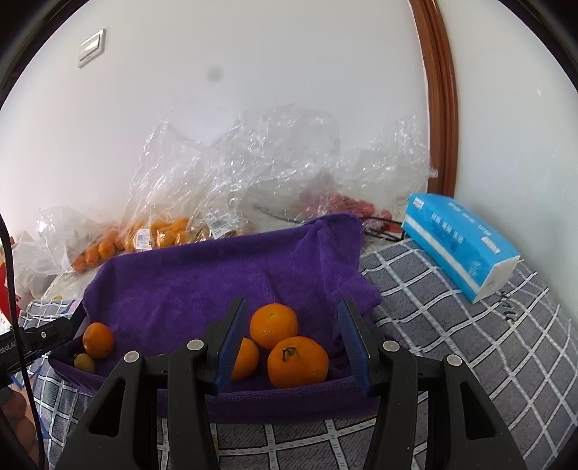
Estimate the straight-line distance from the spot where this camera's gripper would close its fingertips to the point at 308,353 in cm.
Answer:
3.3

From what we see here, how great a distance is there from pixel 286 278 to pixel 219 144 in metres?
0.266

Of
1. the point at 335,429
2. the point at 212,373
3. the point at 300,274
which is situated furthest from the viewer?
the point at 300,274

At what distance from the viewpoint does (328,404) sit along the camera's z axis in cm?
11.0

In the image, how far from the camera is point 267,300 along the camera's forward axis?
0.216 metres

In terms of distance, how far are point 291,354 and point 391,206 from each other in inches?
12.26

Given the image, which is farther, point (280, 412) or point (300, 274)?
point (300, 274)

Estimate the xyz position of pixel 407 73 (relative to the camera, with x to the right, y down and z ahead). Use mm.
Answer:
(256, -385, 334)

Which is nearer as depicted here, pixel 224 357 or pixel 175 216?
pixel 224 357

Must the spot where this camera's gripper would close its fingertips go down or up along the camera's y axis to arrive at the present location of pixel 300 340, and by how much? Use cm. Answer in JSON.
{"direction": "down", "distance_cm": 2.7}

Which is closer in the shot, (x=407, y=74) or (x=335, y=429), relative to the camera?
(x=335, y=429)

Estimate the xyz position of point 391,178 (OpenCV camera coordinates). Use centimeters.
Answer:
(17.4, -12.0, 35.3)

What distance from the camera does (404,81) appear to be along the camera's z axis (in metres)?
0.345

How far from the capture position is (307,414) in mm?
112

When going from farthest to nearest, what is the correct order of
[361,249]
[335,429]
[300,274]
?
1. [361,249]
2. [300,274]
3. [335,429]

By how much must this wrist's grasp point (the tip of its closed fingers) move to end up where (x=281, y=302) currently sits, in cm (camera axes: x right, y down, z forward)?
(-1.3, 1.8, 8.3)

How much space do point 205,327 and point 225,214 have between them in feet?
0.563

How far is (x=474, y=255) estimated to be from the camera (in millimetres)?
166

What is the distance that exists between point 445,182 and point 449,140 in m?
0.107

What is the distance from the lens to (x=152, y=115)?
0.315 m

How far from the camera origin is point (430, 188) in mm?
460

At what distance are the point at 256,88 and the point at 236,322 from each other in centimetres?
40.4

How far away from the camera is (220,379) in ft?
0.207

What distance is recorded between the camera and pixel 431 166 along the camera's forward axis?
0.435 m

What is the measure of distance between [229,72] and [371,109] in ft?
0.950

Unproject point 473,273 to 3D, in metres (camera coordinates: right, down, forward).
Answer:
(0.180, 0.027, 0.167)

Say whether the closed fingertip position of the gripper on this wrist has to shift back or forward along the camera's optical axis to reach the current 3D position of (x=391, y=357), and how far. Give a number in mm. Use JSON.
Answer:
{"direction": "back", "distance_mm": 62}
